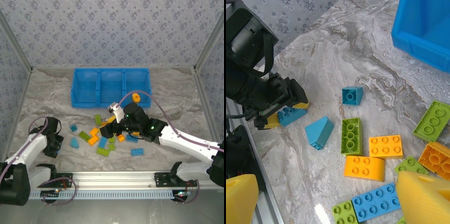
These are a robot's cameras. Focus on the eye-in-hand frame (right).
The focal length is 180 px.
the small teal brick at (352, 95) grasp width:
1.6 in
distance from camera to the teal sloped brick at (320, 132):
12.7 in
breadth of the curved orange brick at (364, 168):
1.2 in
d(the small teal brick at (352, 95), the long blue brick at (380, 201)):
7.3 in
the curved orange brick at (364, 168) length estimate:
2.3 in
